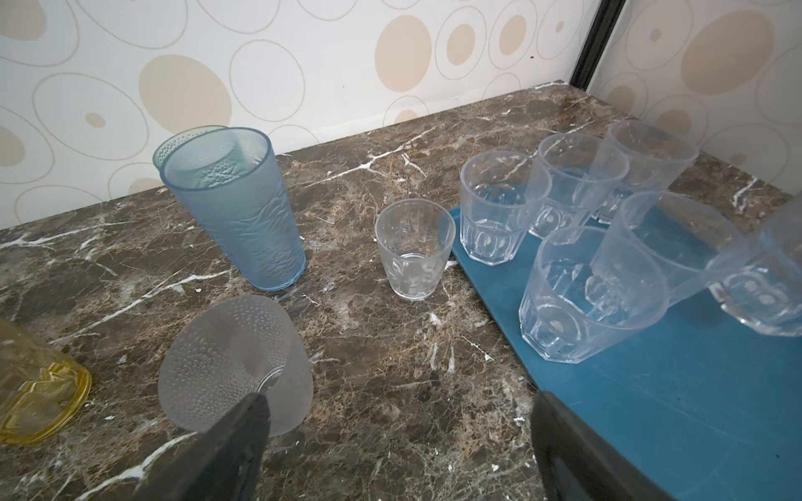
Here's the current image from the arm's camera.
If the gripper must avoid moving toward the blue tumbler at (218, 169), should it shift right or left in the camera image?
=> right
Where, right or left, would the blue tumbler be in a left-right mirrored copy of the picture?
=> right
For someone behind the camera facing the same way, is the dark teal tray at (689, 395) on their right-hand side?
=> yes
